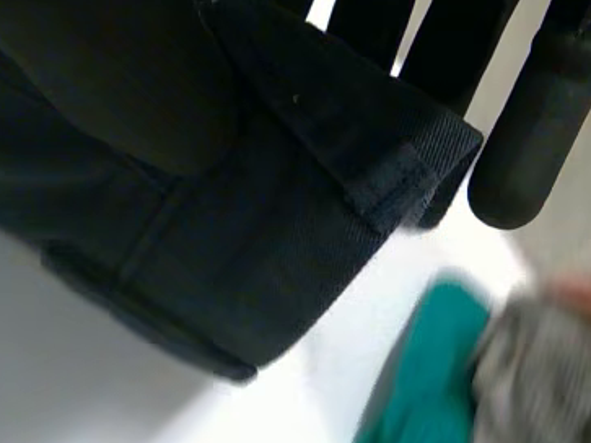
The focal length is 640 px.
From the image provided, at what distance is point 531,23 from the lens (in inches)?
22.88

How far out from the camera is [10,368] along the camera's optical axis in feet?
0.649

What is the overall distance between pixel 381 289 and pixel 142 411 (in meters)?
0.198

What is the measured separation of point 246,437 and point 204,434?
22mm

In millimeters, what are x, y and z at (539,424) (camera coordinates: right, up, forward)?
(98, -81, 256)

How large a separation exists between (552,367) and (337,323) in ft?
0.378

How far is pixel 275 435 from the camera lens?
10.56 inches

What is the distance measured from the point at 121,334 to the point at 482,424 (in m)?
0.150

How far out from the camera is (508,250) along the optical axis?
25.05 inches

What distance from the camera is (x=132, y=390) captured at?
227mm

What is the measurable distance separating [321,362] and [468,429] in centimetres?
7.8

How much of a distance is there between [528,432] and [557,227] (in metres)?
0.412

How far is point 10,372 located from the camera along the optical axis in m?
0.197

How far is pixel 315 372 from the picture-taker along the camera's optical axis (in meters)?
0.306

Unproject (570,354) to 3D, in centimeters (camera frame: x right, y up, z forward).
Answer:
(11.2, -5.4, 25.8)

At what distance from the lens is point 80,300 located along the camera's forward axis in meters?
0.227

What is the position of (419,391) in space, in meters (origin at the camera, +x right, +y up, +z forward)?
(0.056, -0.077, 0.291)

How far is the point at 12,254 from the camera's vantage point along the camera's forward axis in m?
0.216
